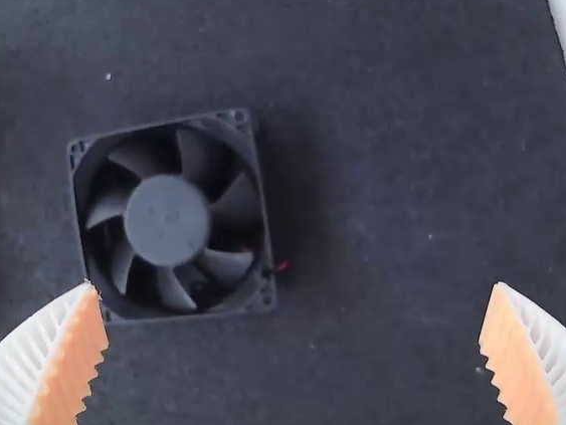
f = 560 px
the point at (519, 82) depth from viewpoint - 263 millimetres
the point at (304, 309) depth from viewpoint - 277 millimetres
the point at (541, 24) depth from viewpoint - 260 millimetres
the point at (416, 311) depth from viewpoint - 272 millimetres
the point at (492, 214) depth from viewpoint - 267 millimetres
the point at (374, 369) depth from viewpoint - 276 millimetres
